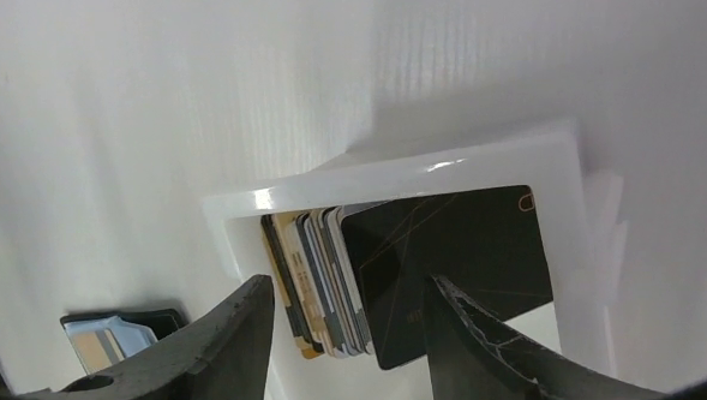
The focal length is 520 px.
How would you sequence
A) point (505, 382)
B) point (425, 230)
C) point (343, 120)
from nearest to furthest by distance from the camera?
point (505, 382) < point (425, 230) < point (343, 120)

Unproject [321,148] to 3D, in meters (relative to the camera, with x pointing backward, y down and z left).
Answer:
(-0.240, -0.023, 0.015)

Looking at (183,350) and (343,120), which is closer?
(183,350)

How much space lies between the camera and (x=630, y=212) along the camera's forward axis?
18.4cm

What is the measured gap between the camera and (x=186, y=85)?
0.877 feet

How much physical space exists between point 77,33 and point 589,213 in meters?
0.282

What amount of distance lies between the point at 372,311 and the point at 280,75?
121 millimetres

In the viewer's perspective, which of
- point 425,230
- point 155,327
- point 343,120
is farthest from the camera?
point 155,327

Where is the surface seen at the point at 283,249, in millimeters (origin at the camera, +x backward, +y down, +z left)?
(-176, 17, 24)

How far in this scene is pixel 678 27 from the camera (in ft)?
0.525

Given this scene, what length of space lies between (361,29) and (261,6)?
50 mm

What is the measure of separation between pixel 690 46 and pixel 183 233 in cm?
26.4

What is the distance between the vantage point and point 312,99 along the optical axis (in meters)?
0.234

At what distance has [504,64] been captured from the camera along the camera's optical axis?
0.189m

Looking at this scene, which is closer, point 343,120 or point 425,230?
point 425,230

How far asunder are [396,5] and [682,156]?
0.372 ft

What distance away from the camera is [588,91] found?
0.178 m

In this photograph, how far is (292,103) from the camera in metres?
0.240

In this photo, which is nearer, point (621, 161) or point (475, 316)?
point (475, 316)

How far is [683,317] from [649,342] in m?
0.017

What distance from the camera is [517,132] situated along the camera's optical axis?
7.64 inches

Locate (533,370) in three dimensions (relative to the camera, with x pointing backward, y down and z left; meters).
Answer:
(-0.078, 0.026, -0.028)

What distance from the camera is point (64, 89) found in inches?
12.54
